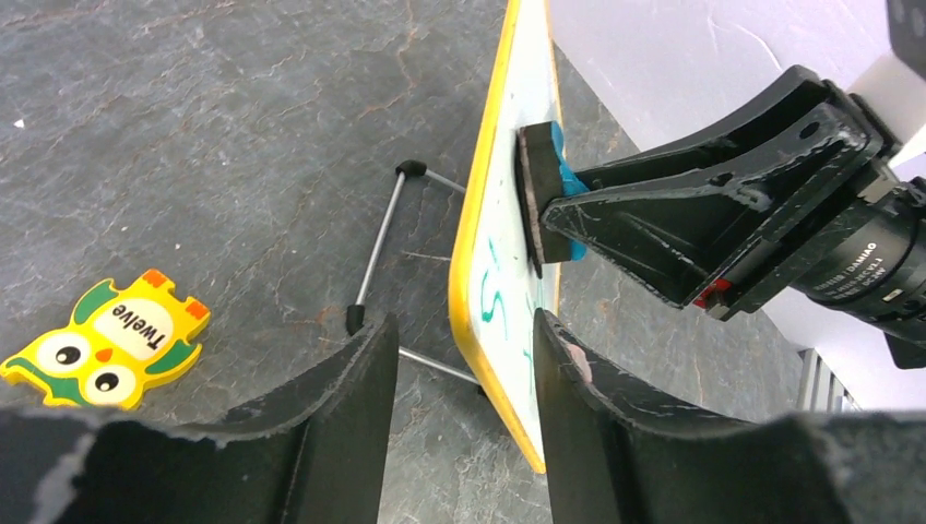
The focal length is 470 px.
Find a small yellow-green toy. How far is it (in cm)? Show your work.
Location: (120, 352)
Edge pixels: (75, 307), (143, 390)
Span in the image = sqrt((143 - 75)^2 + (390 - 307)^2) = 107 px
Physical span: about 4.8 cm
Depth = focal length * physical span / span in the image = 470 * 4.8 / 107 = 21.1 cm
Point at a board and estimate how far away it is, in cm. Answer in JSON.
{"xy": [496, 289], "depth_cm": 18.0}
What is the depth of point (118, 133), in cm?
26.6
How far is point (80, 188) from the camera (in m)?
0.245
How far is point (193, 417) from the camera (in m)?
0.230
